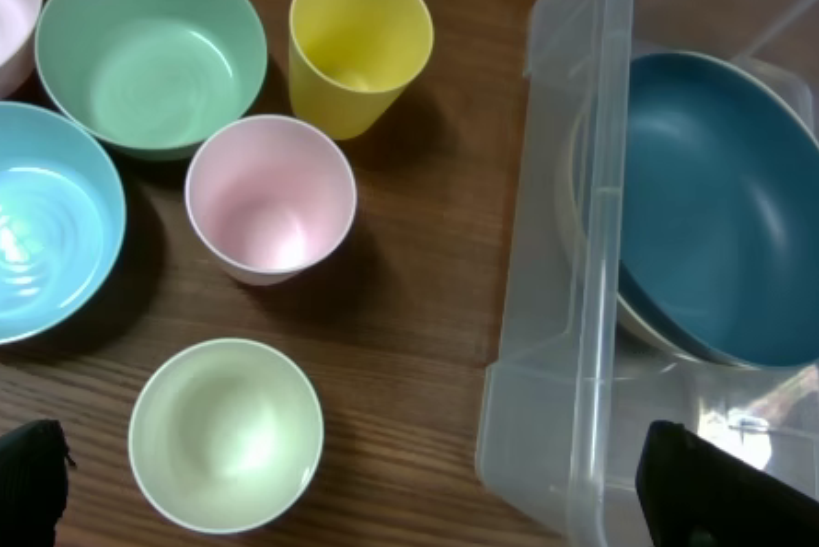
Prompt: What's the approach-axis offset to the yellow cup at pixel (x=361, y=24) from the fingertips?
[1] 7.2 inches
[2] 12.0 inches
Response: [2]

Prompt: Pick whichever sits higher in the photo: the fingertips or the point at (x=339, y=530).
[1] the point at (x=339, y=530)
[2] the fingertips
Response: [2]

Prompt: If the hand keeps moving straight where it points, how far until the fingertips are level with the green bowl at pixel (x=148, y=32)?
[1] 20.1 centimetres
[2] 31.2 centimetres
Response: [2]

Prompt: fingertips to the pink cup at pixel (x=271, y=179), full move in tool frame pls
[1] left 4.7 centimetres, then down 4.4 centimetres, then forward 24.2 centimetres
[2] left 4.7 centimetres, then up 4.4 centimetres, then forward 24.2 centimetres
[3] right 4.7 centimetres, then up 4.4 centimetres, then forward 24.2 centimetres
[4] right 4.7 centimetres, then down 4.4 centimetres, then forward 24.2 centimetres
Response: [1]

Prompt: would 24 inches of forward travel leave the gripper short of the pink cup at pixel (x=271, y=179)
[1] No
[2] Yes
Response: [1]

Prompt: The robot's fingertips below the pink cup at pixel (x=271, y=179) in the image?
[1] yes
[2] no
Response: [1]

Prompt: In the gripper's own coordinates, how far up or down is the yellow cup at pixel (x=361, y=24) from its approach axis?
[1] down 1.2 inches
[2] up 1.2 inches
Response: [2]

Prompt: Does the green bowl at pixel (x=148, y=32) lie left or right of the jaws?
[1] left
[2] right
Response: [1]

